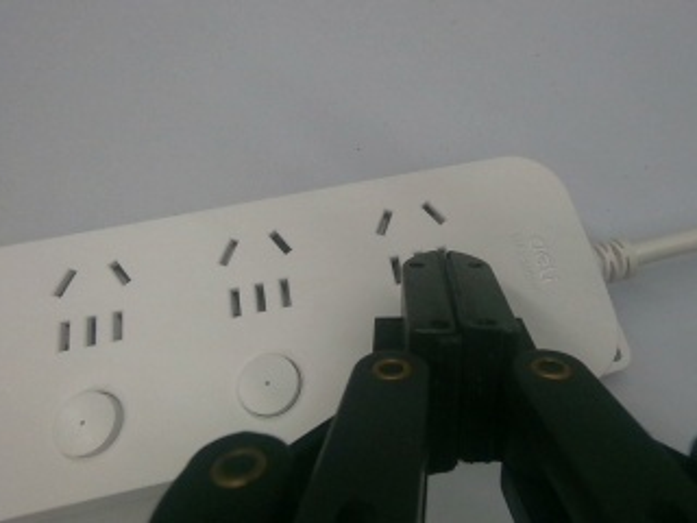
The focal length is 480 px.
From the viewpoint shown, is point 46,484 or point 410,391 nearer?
point 410,391

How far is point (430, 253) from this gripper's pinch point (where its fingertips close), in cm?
1.3

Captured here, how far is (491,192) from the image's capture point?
128mm

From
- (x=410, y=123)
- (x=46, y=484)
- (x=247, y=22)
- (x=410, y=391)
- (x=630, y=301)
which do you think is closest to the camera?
(x=410, y=391)

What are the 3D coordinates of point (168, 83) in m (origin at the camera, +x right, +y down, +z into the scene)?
(-0.069, -0.069, 0.191)

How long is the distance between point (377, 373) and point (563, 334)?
0.065 m

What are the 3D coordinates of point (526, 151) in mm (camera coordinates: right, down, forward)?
(65, -41, 169)

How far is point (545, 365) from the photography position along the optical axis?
0.066 meters

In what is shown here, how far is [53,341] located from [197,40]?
13.5cm

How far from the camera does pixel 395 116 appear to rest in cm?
17.8

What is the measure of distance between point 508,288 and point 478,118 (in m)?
0.084

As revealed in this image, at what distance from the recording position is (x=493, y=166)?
5.15 inches

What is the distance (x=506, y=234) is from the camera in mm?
123

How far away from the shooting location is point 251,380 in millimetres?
113

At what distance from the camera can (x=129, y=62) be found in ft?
0.643

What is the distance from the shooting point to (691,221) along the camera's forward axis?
0.154 m

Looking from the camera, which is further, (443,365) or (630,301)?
(630,301)

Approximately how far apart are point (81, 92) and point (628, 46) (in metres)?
0.219

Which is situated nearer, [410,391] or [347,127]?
[410,391]

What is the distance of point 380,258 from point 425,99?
86mm

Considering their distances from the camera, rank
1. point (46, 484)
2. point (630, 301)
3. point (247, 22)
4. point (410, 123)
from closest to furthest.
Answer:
point (46, 484), point (630, 301), point (410, 123), point (247, 22)

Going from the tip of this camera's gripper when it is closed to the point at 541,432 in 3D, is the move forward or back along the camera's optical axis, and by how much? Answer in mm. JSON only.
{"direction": "back", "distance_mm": 56}

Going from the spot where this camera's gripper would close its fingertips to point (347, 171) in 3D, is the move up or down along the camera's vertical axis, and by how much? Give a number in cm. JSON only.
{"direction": "up", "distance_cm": 3.9}

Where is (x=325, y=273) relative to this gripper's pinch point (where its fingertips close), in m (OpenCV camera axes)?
(-0.025, -0.003, 0.012)

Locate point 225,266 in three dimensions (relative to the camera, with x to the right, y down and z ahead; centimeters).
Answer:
(-3.1, 0.1, 12.6)

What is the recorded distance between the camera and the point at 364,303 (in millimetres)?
119

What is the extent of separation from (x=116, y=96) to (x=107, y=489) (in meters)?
0.144
